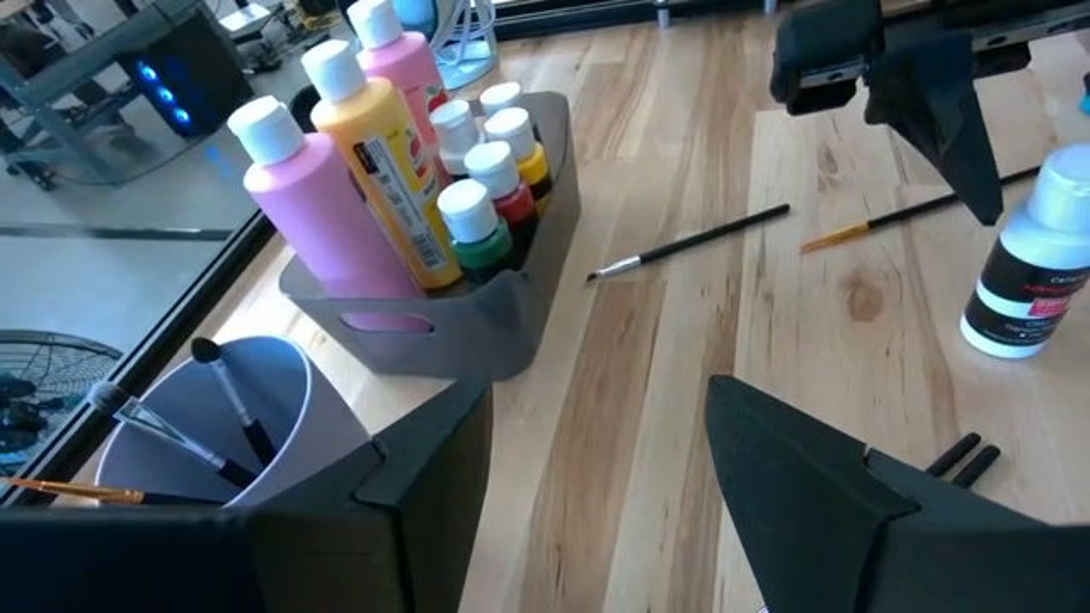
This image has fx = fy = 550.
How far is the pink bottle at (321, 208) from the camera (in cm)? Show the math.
Physical size ≈ 4.5 cm
Edge pixels: (281, 233), (355, 188)
Size in the image = √((355 − 281)² + (233 − 188)²) = 87 px
Depth = focal length × physical size / size in the image = 550 × 4.5 / 87 = 28.4 cm
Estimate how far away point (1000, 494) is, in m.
0.22
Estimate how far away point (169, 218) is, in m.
2.57
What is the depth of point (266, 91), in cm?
330.0
